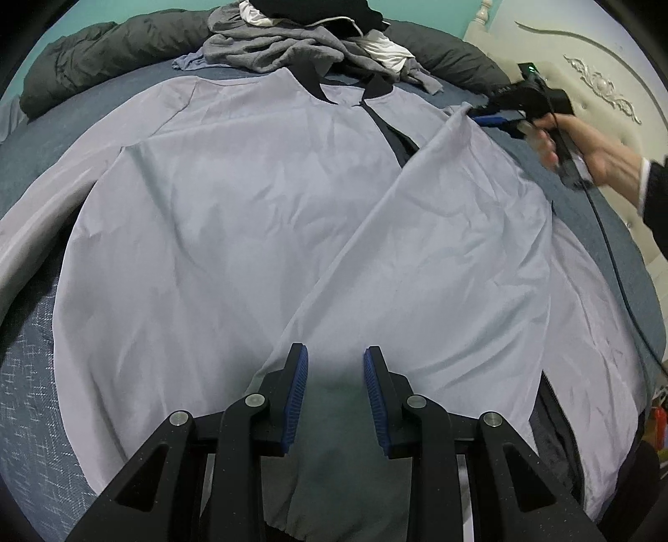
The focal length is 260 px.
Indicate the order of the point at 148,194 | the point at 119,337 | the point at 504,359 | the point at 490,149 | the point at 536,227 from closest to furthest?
the point at 119,337
the point at 148,194
the point at 504,359
the point at 536,227
the point at 490,149

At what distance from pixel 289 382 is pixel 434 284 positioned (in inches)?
4.03

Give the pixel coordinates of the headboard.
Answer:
(606, 84)

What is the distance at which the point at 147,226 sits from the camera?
103mm

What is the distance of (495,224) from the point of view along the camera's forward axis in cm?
19.2

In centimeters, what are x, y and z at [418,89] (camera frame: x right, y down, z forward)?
(20.8, -48.0, 47.6)

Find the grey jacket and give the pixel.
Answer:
[234, 217]

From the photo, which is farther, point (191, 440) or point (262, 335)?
point (262, 335)

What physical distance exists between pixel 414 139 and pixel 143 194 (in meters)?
0.261

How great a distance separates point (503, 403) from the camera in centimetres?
11.4

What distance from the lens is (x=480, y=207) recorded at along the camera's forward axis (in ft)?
0.650

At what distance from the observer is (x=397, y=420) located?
0.073 metres

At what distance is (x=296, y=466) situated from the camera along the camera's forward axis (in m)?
0.087

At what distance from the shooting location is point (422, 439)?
6.0cm

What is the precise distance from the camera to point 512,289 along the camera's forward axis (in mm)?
159

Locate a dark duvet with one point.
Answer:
[105,54]

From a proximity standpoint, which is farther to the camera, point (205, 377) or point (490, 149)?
point (490, 149)

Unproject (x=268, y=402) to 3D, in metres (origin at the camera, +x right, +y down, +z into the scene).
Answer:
(-0.022, 0.039, 0.075)

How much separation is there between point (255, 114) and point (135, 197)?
0.427 feet

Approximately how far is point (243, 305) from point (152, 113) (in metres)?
0.220
